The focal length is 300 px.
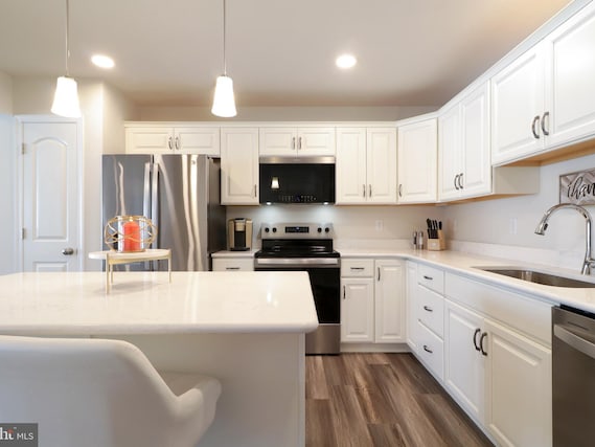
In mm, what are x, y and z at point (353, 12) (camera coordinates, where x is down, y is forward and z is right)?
(-1345, 1890, 360)

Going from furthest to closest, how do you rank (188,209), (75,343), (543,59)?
(188,209)
(543,59)
(75,343)

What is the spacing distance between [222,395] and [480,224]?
2.54 meters

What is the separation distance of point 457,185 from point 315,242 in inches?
59.0

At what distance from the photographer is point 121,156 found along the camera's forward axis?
2694mm

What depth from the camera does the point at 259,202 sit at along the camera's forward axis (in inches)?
121

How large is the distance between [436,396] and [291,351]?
1.58 m

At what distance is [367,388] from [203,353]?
1560 millimetres

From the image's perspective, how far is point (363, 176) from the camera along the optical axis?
3.05 metres

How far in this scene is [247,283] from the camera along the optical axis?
4.44 ft

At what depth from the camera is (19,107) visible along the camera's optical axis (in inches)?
109

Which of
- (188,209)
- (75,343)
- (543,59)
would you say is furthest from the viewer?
(188,209)

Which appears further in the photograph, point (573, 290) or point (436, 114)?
point (436, 114)

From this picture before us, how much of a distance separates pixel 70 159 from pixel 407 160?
10.5 ft

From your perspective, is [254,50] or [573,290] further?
[254,50]

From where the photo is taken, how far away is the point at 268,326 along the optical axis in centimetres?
81

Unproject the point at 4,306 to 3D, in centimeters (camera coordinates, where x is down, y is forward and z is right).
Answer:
(27, 97, -95)

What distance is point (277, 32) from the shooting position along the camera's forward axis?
6.89 ft

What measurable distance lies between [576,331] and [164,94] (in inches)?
141

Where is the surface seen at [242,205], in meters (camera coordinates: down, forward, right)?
(-0.20, 3.34, -0.62)

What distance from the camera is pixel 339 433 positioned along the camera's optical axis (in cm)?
169

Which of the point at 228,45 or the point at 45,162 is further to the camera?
the point at 45,162

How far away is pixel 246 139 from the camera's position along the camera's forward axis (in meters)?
3.05
